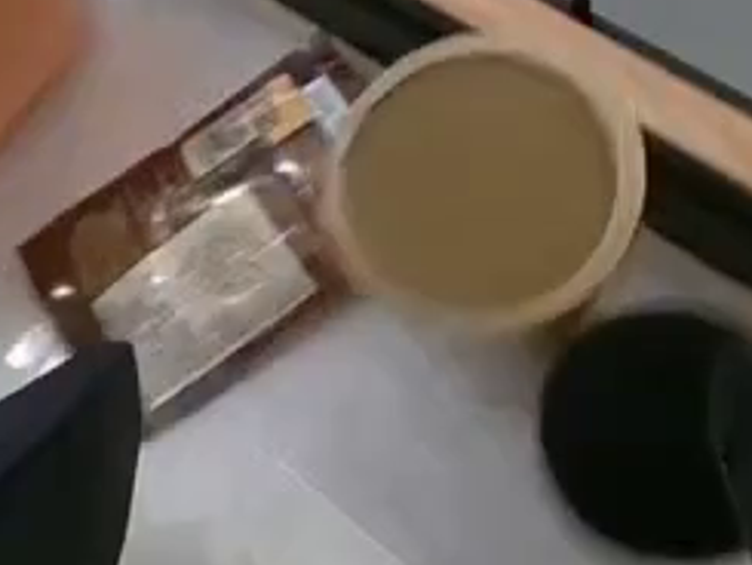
What gripper opening do I need for the tan-capped jar? (in inches)
Answer:
Approx. 2.3 in.
How far is the tan-capped jar from me, looking through this camera? (in inches)
Answer:
Approx. 7.4 in.
